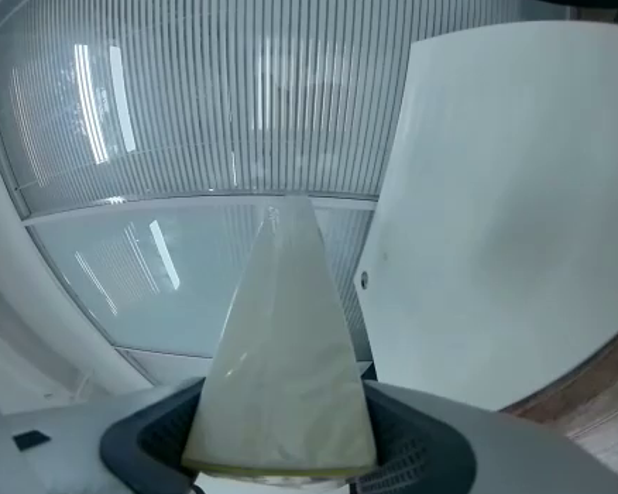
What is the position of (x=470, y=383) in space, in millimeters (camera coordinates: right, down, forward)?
(245, 193, 239)

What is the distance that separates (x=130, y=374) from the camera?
1.339 meters

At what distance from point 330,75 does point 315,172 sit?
0.847 ft

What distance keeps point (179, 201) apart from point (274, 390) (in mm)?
689

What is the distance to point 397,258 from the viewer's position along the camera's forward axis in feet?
1.694

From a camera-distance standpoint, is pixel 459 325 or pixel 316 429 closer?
pixel 316 429

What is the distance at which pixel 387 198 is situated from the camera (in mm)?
582

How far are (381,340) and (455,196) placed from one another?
420 millimetres

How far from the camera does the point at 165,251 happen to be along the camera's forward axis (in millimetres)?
709

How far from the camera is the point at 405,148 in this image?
1.564 ft

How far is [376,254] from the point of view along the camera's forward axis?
64.2 cm

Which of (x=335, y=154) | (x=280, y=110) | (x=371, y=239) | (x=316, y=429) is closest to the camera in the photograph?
(x=316, y=429)

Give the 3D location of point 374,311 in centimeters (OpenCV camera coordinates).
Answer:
(20.3, 19.4, 62.4)

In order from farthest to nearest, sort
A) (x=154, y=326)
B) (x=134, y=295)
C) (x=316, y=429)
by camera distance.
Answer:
1. (x=154, y=326)
2. (x=134, y=295)
3. (x=316, y=429)

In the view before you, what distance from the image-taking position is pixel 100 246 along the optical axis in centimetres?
65.9

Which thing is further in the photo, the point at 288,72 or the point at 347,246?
the point at 347,246

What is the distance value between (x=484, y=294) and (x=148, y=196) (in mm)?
873

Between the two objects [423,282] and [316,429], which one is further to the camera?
[423,282]

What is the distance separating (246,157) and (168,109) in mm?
257

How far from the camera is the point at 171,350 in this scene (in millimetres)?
1106

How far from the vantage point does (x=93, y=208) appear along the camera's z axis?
570 millimetres

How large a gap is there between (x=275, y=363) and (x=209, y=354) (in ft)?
4.412

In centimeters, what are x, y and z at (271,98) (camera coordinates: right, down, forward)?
(-8.7, -37.7, 48.0)
